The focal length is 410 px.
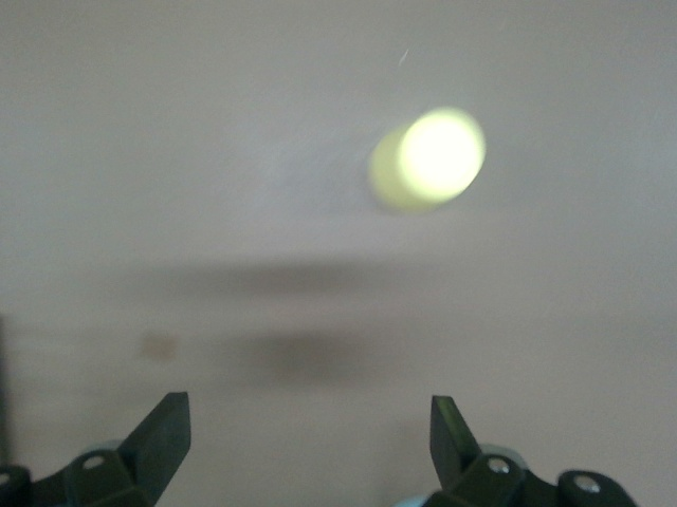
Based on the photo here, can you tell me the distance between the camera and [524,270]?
370mm

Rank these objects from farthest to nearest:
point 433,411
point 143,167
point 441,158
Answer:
point 143,167
point 441,158
point 433,411

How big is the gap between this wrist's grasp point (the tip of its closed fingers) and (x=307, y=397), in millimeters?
219

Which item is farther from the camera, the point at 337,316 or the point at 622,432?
the point at 622,432

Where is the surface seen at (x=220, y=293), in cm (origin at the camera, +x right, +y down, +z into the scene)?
(-10.5, 3.3, 35.7)

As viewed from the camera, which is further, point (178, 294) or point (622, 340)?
point (622, 340)

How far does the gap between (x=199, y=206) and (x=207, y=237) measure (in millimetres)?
27

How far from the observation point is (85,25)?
0.330m

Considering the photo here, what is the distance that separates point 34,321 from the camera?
0.350 metres

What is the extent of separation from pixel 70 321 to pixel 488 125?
0.402 m

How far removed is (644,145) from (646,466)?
308mm

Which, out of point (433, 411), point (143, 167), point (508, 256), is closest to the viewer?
point (433, 411)

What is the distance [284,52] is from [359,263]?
0.190 meters

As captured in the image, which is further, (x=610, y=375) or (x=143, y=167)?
(x=610, y=375)

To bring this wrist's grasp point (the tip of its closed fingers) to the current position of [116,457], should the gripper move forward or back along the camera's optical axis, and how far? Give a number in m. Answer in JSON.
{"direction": "back", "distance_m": 0.058}

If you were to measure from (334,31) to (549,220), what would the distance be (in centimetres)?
25.0

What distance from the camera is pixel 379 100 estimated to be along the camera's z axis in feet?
1.146

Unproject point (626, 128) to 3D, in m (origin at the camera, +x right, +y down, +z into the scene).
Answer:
(0.256, -0.114, 0.363)

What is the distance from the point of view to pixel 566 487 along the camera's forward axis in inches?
3.74

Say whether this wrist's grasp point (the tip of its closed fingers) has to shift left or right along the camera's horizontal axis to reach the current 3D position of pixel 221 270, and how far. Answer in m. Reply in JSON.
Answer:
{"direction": "left", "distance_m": 0.093}

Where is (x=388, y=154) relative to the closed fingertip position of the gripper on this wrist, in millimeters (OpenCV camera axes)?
(46, -134, 138)

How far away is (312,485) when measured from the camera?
37.9 cm

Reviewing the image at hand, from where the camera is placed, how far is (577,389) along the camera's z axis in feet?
1.260

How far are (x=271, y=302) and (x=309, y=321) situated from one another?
0.038 meters

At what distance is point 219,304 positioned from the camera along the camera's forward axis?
358 mm

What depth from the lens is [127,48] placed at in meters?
0.334

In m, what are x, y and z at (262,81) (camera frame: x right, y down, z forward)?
(-0.066, -0.146, 0.342)
